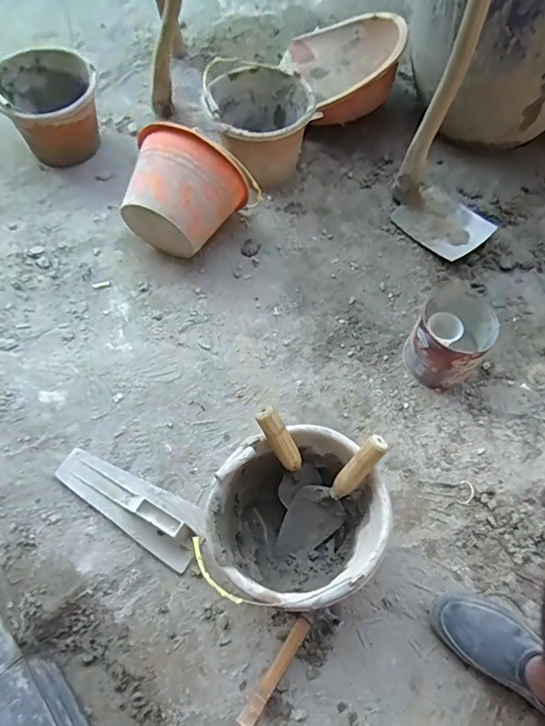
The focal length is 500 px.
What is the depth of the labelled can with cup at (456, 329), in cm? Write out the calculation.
Edges: (478, 293), (425, 386)
Actual size ≈ 22.5 cm
Apparent size = √((478 - 425)² + (386 - 293)²) = 107 px
Depth = focal length × actual size / apparent size = 500 × 22.5 / 107 = 105.1 cm
